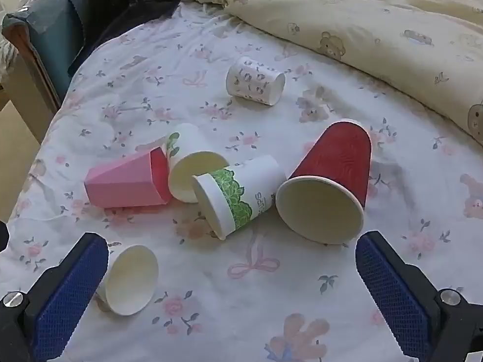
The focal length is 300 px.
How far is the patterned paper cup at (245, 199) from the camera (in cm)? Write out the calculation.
True size ≈ 5.5 cm
Opposite edges: (234, 165), (252, 219)
Size in pixels = √((252 - 234)² + (219 - 165)²) = 57 px
Depth = focal length · true size / size in pixels = 300 · 5.5 / 57 = 28.9 cm
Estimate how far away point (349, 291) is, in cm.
24.2
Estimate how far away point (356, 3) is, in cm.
50.2
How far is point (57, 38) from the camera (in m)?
0.547
